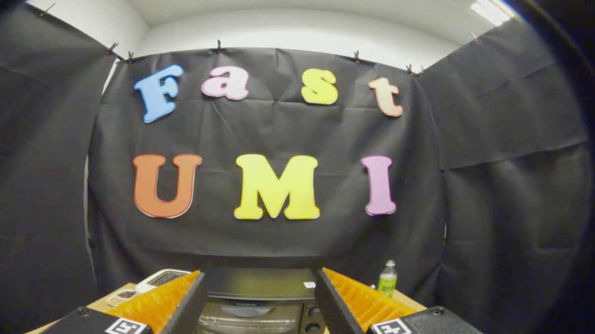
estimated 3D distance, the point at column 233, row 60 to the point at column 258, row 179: 78.0 cm
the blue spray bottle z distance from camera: No blue spray bottle in this image
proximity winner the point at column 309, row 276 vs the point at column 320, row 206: The point at column 309, row 276
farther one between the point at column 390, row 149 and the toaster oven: The point at column 390, row 149
